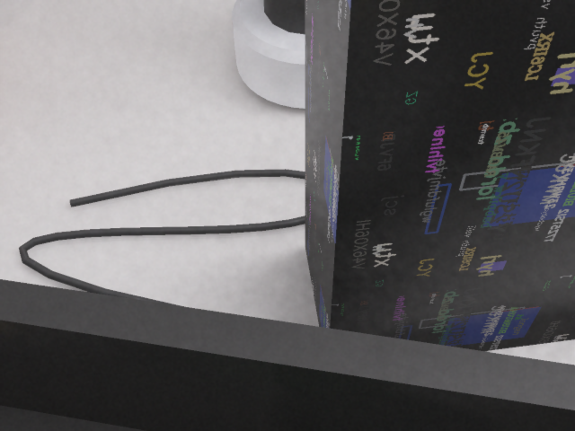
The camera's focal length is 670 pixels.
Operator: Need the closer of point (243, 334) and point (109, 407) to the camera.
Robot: point (243, 334)
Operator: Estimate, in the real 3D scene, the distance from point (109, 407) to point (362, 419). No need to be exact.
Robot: 8 centimetres
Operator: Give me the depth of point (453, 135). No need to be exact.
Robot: 15 centimetres
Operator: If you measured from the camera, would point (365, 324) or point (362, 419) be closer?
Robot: point (362, 419)
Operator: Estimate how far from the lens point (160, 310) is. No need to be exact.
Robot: 17 centimetres
